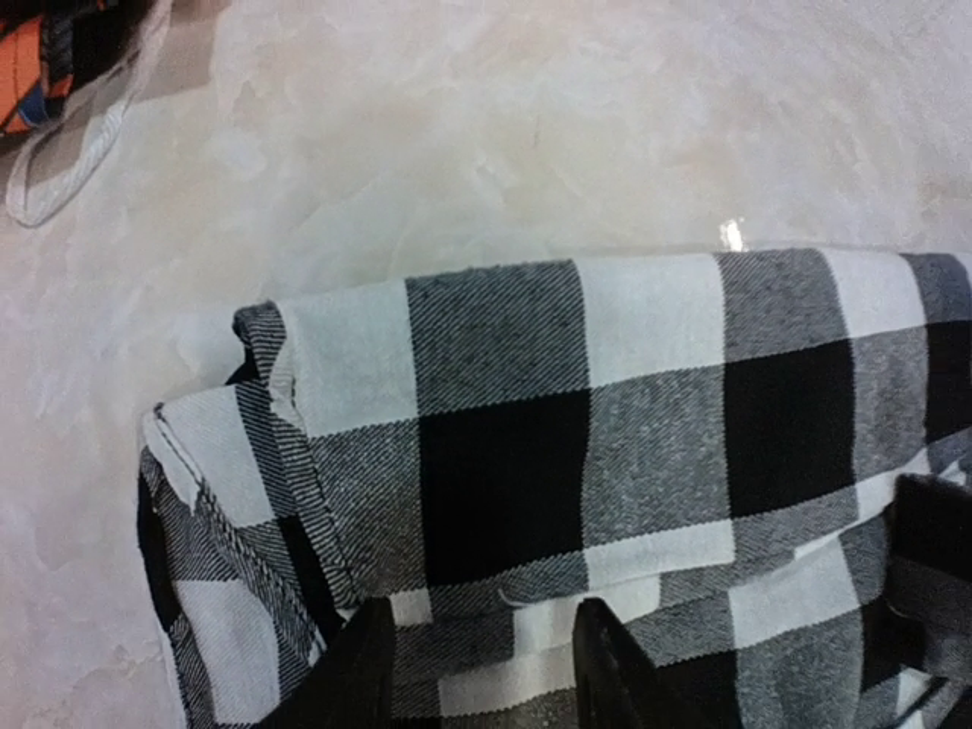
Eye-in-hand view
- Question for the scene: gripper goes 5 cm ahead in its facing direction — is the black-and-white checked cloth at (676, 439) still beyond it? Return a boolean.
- false
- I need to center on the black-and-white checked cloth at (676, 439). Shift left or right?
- right
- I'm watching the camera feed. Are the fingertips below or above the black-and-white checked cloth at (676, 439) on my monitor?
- below
